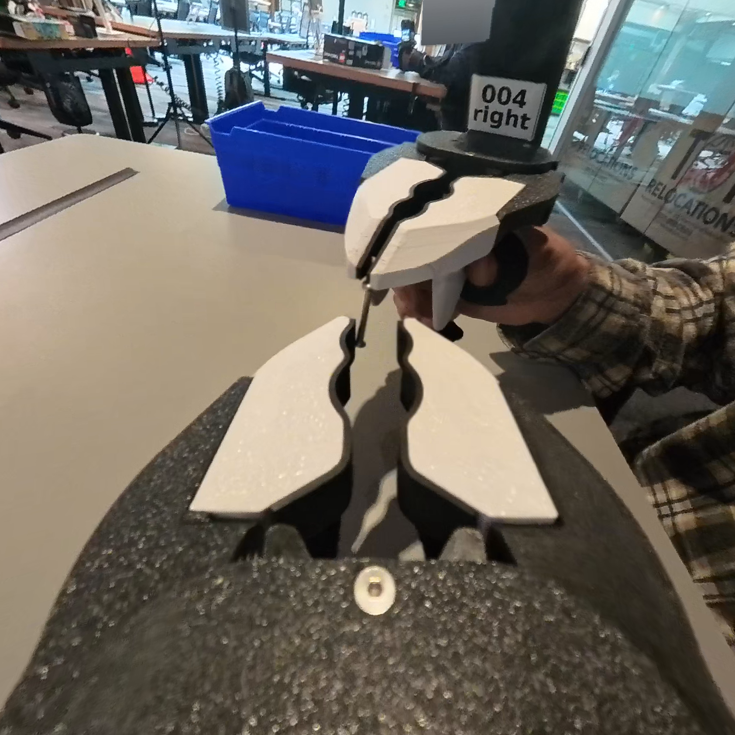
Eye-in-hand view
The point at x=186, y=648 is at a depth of 4.7 cm.
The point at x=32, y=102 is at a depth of 316.9 cm.
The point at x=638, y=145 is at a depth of 249.2 cm.
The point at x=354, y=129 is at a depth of 57.1 cm.
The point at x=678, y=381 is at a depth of 32.8 cm.
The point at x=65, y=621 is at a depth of 5.3 cm.
